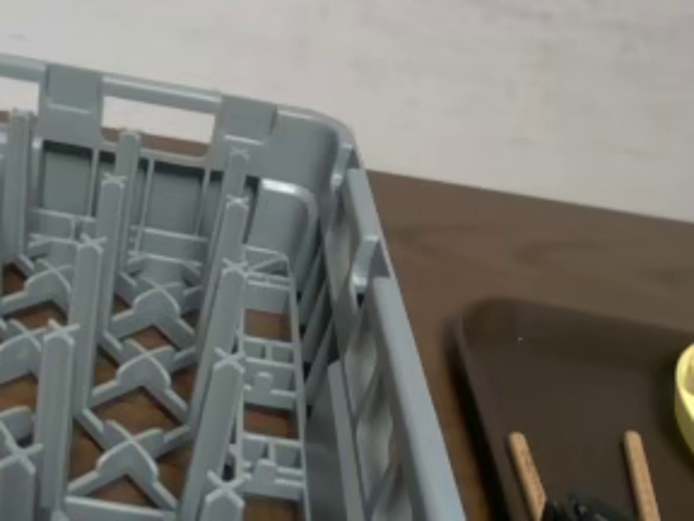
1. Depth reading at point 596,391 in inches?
17.8 inches
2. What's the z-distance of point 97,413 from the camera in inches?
12.9 inches
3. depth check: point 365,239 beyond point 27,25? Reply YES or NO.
NO
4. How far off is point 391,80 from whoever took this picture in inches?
24.0 inches
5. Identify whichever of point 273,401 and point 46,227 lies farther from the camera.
point 46,227
